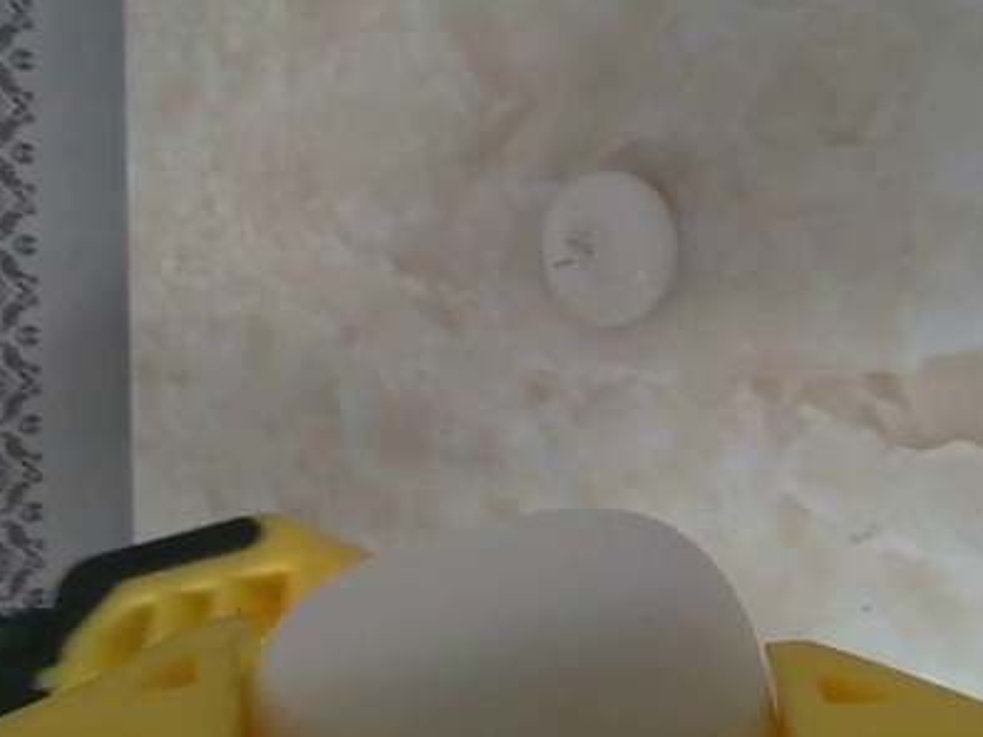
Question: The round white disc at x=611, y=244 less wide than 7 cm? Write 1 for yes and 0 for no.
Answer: 1

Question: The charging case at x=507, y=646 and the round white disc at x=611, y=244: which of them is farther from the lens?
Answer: round white disc

